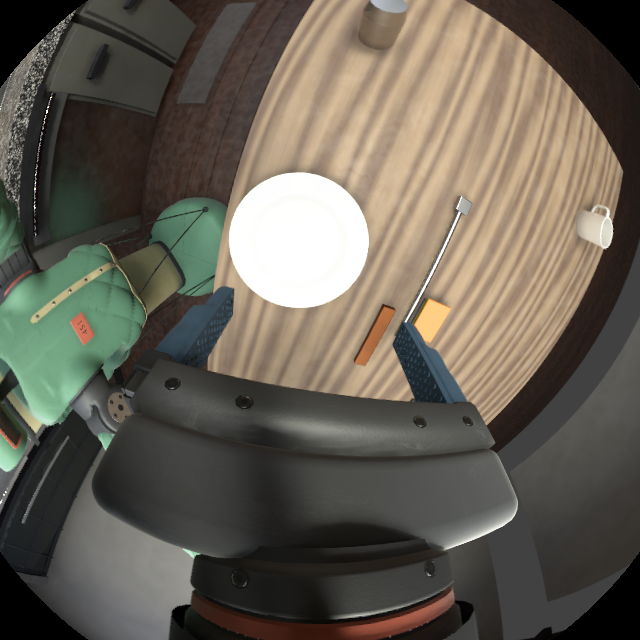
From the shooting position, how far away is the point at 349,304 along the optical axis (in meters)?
0.49

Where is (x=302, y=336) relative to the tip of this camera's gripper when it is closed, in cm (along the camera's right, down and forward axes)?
(-3.8, 3.8, 38.2)

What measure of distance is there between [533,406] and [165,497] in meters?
3.44

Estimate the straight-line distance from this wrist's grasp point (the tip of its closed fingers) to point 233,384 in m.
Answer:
0.10

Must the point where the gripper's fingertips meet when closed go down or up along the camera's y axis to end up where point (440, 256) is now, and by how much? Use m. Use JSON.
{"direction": "up", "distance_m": 0.123}

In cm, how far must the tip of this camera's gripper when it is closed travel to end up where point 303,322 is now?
36.5

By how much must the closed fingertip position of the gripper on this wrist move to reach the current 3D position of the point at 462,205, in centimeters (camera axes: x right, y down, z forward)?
(26.9, -21.4, 20.4)

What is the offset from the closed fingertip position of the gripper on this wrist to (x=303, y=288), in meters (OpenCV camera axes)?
(-0.031, -0.060, 0.309)

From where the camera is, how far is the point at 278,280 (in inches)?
18.08

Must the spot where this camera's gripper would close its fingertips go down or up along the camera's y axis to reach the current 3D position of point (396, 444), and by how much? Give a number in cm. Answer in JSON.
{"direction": "down", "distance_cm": 3.4}

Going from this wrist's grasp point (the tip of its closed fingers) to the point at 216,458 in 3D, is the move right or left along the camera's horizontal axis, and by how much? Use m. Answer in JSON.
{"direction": "left", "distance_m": 0.020}

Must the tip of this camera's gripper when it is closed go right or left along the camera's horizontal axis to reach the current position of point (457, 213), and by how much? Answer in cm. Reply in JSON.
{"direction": "right", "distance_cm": 26.4}

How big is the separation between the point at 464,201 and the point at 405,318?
0.27 m

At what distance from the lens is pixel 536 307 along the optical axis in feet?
1.54

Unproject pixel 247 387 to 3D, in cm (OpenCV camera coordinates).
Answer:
(-2.0, 1.8, 6.1)

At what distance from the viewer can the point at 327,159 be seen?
13.80 inches

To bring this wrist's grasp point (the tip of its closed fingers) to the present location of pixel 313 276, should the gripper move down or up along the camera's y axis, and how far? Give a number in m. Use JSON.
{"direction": "up", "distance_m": 0.083}

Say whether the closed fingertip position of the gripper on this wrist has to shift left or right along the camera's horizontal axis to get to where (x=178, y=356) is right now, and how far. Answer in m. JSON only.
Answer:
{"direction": "left", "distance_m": 0.054}

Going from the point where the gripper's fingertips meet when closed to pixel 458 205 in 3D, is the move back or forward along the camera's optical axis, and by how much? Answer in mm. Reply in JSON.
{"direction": "forward", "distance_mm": 205}
